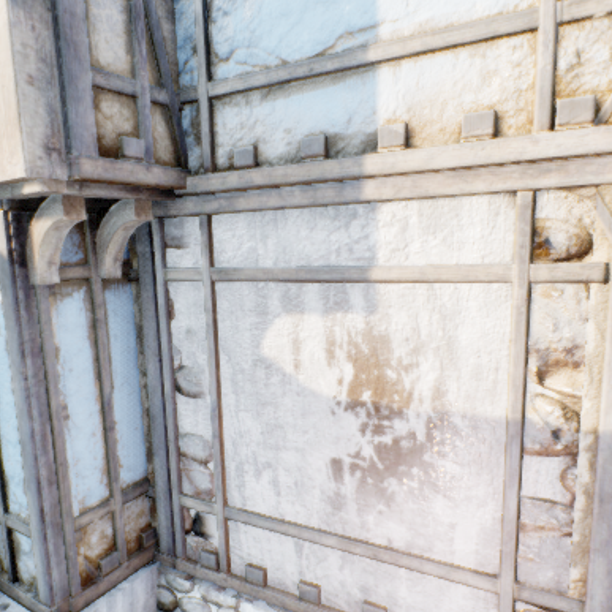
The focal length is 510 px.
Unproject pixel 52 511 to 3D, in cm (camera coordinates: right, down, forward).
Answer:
(-177, 143, 332)

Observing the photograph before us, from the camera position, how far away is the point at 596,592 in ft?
8.95

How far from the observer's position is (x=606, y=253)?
8.39 ft

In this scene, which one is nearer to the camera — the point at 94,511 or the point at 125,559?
the point at 94,511

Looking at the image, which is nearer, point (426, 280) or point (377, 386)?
point (426, 280)

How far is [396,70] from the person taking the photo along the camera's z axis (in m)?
2.88

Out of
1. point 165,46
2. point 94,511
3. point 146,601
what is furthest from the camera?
point 146,601

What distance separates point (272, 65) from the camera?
317cm

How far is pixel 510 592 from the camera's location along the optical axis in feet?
9.56

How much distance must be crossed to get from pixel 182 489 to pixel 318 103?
3.00m

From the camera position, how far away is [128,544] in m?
3.92

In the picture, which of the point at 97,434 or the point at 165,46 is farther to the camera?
the point at 97,434

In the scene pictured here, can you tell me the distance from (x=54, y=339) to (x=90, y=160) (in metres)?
1.26

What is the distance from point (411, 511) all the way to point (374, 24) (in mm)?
2845

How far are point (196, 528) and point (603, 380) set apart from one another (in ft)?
9.94

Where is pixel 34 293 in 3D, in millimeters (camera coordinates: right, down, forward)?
(-1781, -78, 3172)

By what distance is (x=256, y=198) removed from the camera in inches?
129

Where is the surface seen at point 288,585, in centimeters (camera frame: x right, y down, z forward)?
(-14, 206, 361)

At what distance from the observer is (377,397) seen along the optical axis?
3150 millimetres

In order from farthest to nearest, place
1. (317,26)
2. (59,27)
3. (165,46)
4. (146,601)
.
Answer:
(146,601) → (165,46) → (317,26) → (59,27)

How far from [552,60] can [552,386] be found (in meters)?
1.59

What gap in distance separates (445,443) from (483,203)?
4.50 feet

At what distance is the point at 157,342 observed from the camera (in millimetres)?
3798
